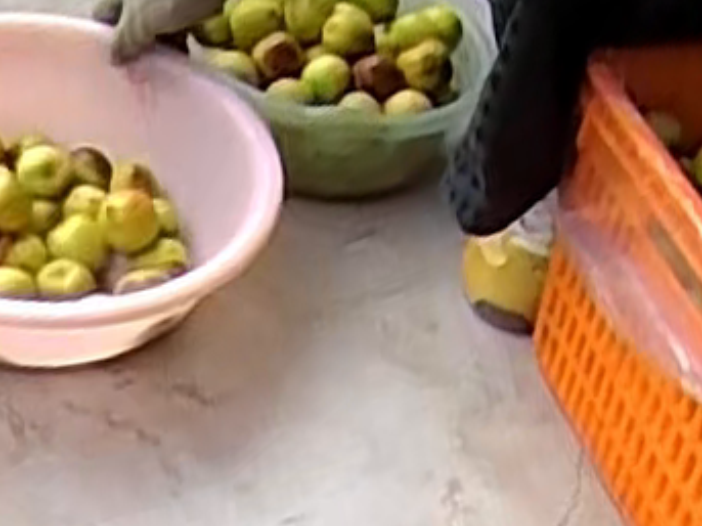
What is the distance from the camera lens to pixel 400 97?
4.165 feet

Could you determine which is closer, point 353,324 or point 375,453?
point 375,453

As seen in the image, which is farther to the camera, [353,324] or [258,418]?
[353,324]

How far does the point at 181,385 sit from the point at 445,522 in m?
0.218

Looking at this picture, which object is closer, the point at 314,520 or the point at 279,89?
the point at 314,520

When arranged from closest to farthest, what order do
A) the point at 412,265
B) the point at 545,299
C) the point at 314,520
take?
1. the point at 314,520
2. the point at 545,299
3. the point at 412,265

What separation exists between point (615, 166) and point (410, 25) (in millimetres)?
429

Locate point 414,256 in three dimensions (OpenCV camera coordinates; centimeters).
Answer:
(5.4, -0.5, 125.5)

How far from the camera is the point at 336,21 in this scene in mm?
1276

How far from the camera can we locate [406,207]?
1314 mm

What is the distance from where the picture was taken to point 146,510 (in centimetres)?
95.1

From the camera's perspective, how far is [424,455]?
1060mm

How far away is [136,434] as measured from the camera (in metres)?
0.998

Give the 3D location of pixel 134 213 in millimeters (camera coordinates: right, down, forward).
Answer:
(-167, -38, 1125)

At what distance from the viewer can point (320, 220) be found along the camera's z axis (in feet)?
4.180

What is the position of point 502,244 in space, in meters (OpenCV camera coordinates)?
(0.121, -0.015, 1.180)

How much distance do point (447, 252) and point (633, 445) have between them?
291 mm

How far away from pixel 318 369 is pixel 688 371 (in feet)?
1.050

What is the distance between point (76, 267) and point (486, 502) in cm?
34.7

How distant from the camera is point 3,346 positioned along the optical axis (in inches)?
38.75

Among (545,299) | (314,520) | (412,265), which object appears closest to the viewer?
(314,520)

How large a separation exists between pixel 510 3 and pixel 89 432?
405 mm

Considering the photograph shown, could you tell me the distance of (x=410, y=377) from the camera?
112.0 centimetres
